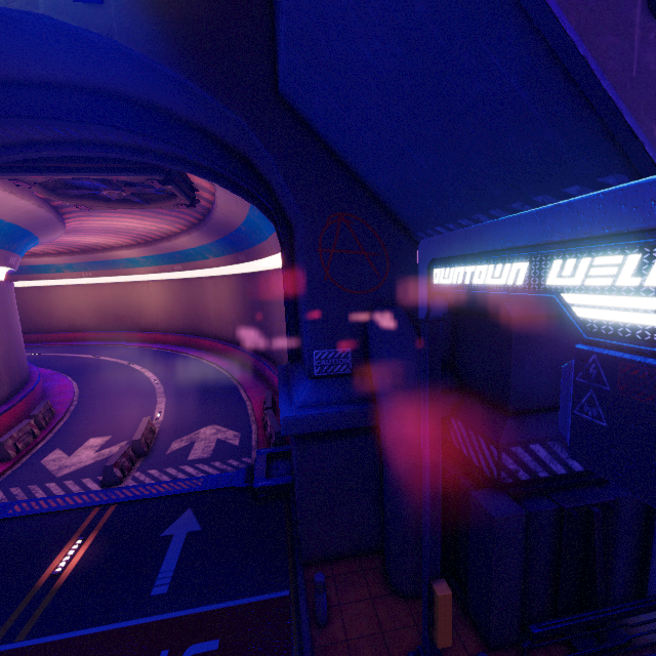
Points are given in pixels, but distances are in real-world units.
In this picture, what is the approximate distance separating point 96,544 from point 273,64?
12.8 m

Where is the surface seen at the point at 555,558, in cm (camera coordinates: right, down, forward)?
(423, 429, 611)

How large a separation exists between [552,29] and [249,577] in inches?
415

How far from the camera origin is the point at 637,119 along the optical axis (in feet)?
8.81

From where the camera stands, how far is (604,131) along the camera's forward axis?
2924mm

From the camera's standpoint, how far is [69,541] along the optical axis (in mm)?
9289

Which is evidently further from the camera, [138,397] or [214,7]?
[138,397]

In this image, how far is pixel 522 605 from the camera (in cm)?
614

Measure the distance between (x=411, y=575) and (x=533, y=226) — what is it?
7530 mm

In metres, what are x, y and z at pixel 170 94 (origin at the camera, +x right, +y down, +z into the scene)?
(-3.60, -5.33, 7.50)

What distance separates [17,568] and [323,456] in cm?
857

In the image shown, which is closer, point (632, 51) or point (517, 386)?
point (632, 51)

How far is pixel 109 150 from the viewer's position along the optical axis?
10469 millimetres

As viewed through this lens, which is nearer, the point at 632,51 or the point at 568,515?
the point at 632,51

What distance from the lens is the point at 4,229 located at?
52.9ft

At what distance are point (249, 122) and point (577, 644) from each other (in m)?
11.7

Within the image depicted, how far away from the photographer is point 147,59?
639 centimetres

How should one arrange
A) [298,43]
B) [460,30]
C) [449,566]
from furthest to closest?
[449,566]
[298,43]
[460,30]

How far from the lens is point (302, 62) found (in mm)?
5281

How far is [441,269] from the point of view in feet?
12.3

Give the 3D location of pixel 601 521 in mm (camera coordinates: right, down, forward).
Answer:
(4877, 3449, 5855)

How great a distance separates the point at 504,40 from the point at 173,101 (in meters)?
7.73

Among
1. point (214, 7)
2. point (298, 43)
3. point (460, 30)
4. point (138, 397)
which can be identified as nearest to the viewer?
point (460, 30)
